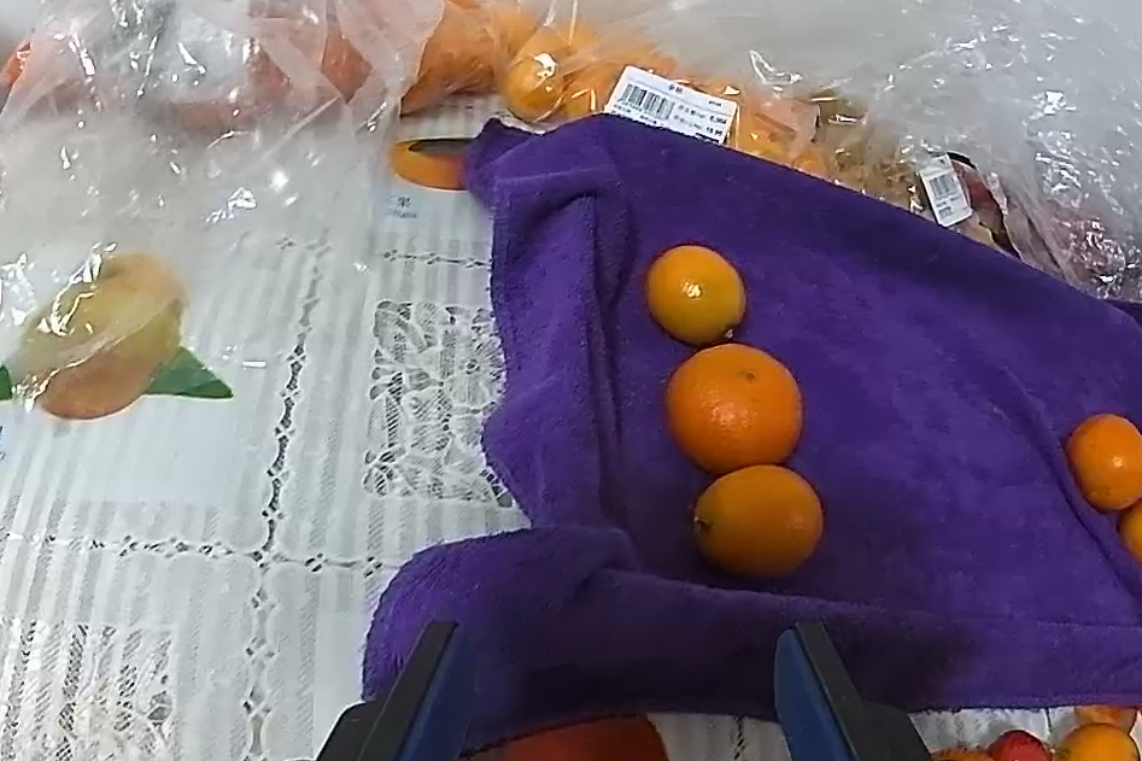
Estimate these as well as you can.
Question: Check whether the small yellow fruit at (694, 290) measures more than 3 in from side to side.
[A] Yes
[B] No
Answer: [B] No

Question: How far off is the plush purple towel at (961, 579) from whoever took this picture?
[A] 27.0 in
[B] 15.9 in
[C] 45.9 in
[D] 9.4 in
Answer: [D] 9.4 in

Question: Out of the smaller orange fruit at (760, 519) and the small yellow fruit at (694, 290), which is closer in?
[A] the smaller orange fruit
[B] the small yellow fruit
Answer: [A] the smaller orange fruit

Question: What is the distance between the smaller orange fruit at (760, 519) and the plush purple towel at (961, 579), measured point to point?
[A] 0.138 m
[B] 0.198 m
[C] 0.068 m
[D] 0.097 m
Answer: [D] 0.097 m

